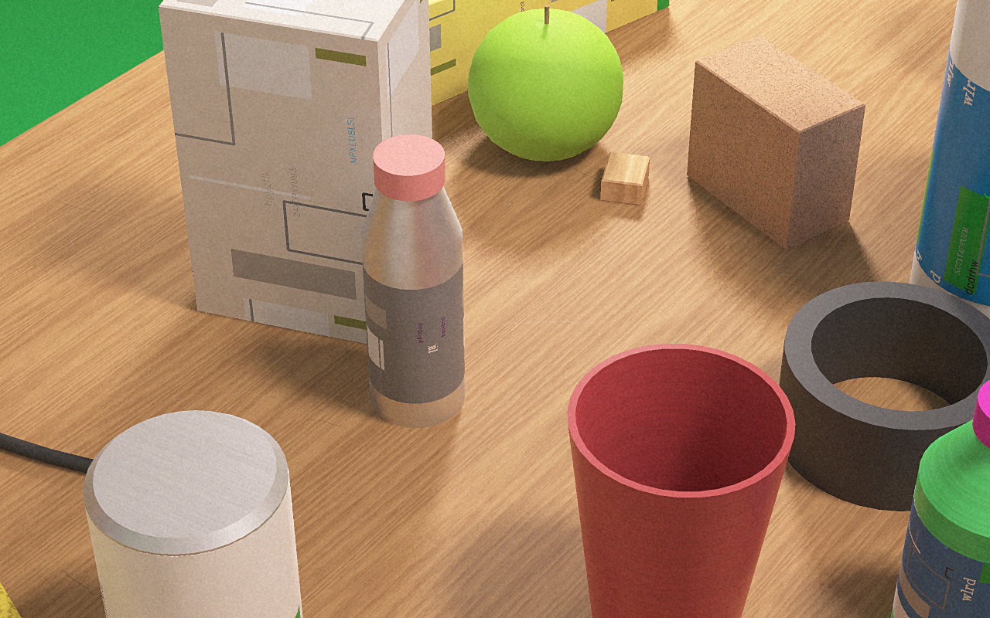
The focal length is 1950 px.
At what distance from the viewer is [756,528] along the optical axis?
72.5cm

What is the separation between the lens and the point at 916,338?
2.924 feet

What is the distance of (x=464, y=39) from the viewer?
3.528 feet

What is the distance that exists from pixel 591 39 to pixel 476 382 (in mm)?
209

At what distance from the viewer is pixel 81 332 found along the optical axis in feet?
3.08

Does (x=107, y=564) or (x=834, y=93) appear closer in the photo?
(x=107, y=564)

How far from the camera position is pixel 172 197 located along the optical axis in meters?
1.02

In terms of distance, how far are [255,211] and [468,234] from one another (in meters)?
0.14

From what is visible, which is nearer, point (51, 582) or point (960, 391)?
point (51, 582)

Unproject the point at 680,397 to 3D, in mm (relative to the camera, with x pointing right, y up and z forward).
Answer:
(73, -35, 768)

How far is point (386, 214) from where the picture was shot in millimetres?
820

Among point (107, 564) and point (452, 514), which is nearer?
point (107, 564)

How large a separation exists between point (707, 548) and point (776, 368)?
8.50 inches

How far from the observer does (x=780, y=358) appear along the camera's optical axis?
0.92 m

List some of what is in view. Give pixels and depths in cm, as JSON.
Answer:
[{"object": "block", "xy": [625, 178], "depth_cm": 101.1}, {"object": "box", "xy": [774, 140], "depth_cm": 95.9}]

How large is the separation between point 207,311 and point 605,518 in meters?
0.30

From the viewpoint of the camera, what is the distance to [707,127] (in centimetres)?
100.3

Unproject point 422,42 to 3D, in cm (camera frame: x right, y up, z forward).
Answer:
(-3.3, 12.0, 88.2)
